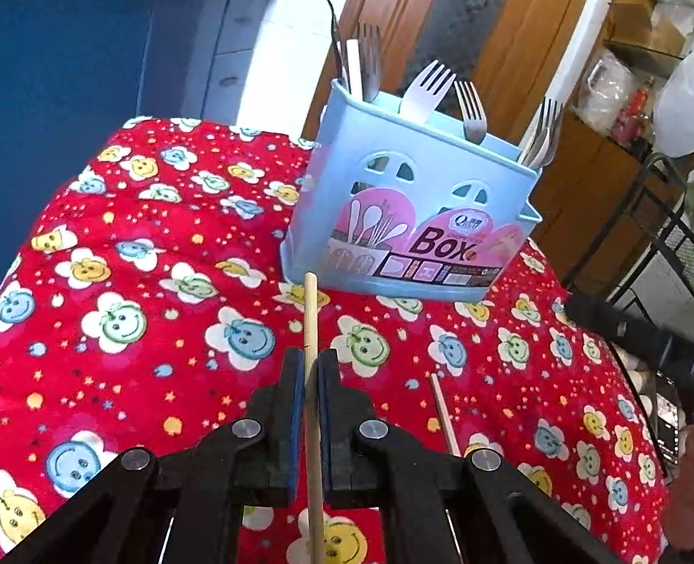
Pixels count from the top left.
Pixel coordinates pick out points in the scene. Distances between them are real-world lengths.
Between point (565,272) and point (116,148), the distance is 1111 mm.
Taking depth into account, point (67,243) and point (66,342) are 94 mm apart.
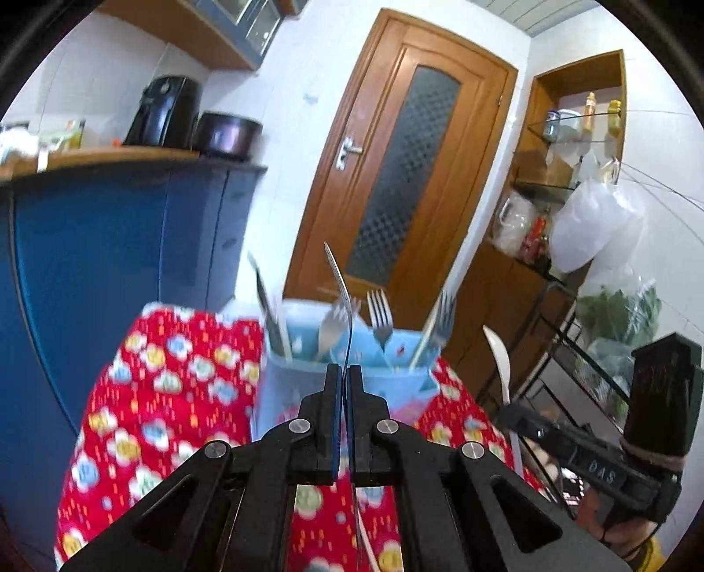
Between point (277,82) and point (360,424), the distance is 1558 mm.
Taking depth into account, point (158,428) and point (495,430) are 480 mm apart.
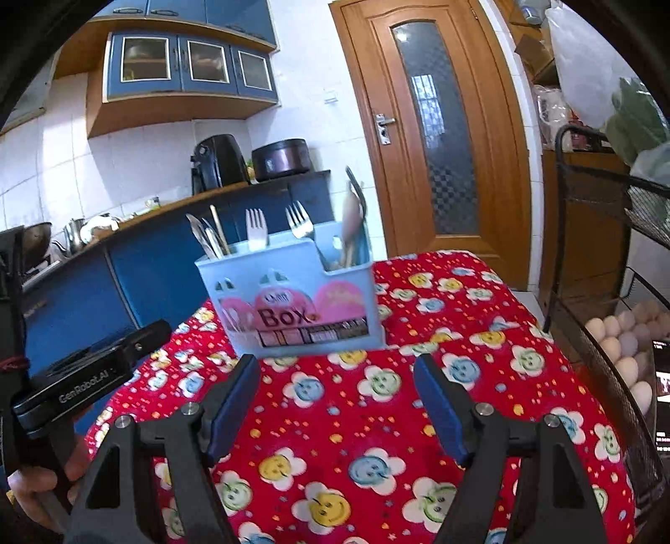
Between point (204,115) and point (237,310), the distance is 1430 mm.
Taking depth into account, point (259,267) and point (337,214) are 1349 mm apart.
